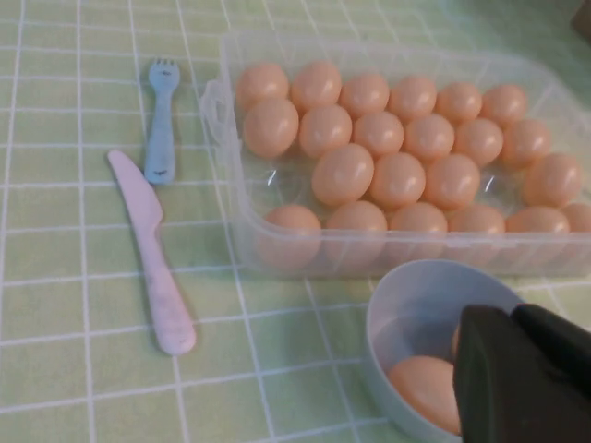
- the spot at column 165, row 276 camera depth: 36.0 centimeters
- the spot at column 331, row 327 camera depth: 36.9 centimeters
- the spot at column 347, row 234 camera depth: 34.3 centimeters
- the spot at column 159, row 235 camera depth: 38.6 centimeters
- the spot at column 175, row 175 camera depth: 42.6 centimeters
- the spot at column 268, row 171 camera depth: 44.9 centimeters
